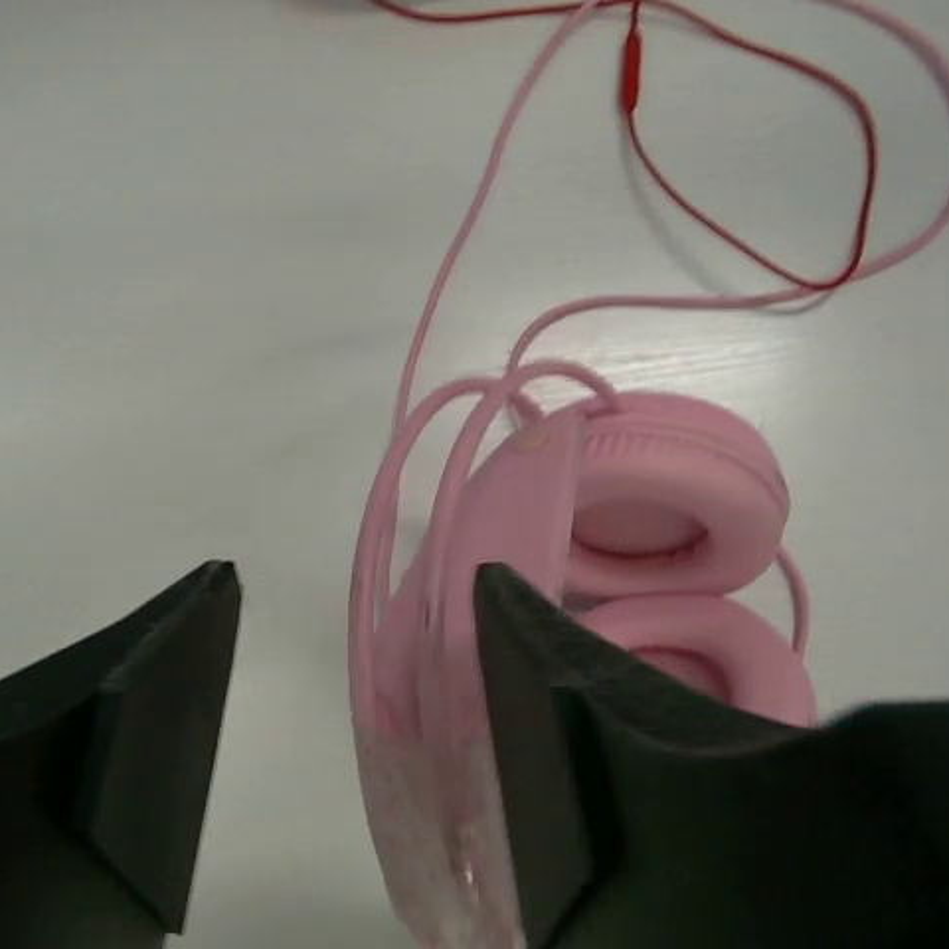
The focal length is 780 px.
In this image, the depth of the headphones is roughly 27 centimeters.
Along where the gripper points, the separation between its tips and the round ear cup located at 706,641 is 6 centimeters.
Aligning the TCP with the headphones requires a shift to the right.
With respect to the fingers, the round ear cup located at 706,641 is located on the right.
